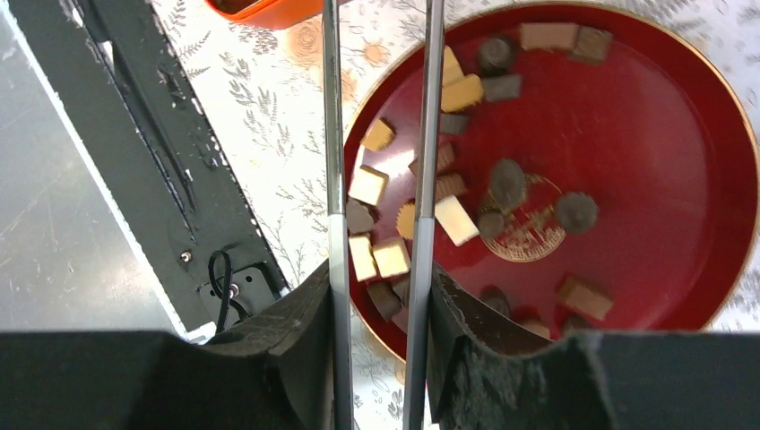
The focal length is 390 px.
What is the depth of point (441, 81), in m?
0.11
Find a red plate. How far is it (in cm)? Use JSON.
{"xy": [626, 130], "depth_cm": 28.1}
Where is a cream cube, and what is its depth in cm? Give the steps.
Pixel: (452, 217)
Opposite edges: (441, 200), (468, 240)
Size in the image = √((468 - 441)² + (240 - 200)²) = 48 px
Physical size ≈ 3.8 cm
Distance = focal length × physical size / size in the image = 390 × 3.8 / 48 = 30.9 cm
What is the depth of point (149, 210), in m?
0.35
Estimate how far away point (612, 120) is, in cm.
28.0
